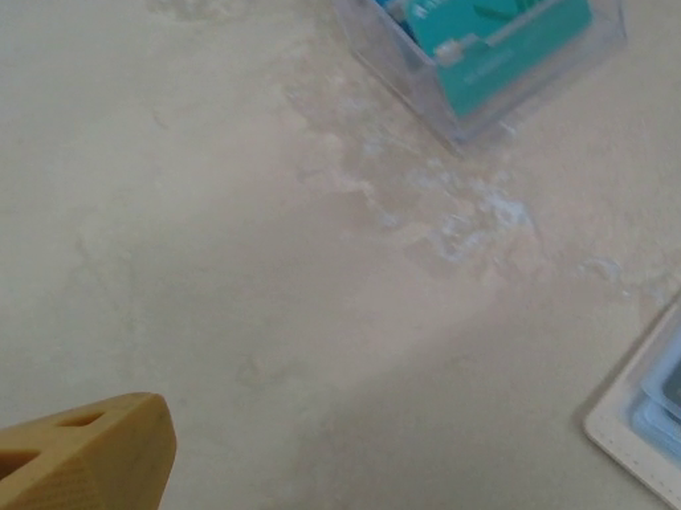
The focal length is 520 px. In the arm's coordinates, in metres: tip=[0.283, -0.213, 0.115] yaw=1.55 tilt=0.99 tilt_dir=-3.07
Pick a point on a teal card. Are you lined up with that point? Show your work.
Teal card: at (493, 17)
Spot straight below the gripper: (461, 461)
Gap right in the image: about 0.022 m
Gap up in the image: about 0.175 m
Image right, in the arm's axes = (cos(yaw), sin(yaw)) = (cos(1.55), sin(1.55)) = (0.021, 1.000)
Image up, in the arm's axes = (-sin(yaw), cos(yaw)) = (-1.000, 0.021)
Move = gap right * image right + gap up * image up = 0.022 * (0.021, 1.000) + 0.175 * (-1.000, 0.021) = (-0.175, 0.026) m
Target = tip + move = (0.283, -0.213) + (-0.175, 0.026) = (0.108, -0.187) m
Length of the move = sqrt((-0.175)^2 + 0.026^2) = 0.177 m
Lined up (within 0.02 m)? 0.177 >= 0.02, so no
